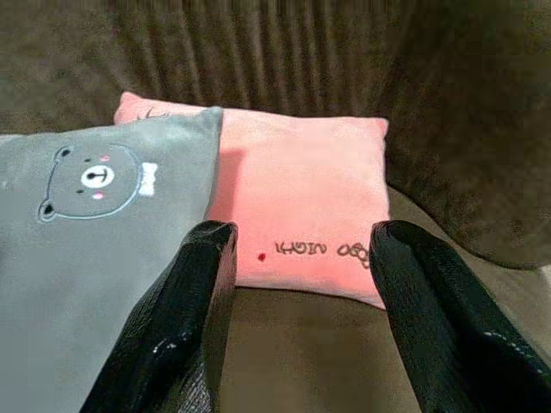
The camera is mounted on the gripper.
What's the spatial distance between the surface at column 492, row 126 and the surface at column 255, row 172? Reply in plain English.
The direct distance between the surface at column 492, row 126 and the surface at column 255, row 172 works out to 28.7 cm.
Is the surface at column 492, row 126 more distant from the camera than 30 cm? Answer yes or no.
yes
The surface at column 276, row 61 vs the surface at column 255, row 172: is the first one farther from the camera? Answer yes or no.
yes
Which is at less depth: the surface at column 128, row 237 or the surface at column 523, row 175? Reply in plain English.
Looking at the surface at column 128, row 237 and the surface at column 523, row 175, the camera sits closer to the surface at column 128, row 237.
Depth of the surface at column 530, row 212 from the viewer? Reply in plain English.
Along the camera's viewing axis, the surface at column 530, row 212 is 41.0 cm out.
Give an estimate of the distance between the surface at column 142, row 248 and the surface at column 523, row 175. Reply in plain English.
The distance from the surface at column 142, row 248 to the surface at column 523, row 175 is 41.4 cm.
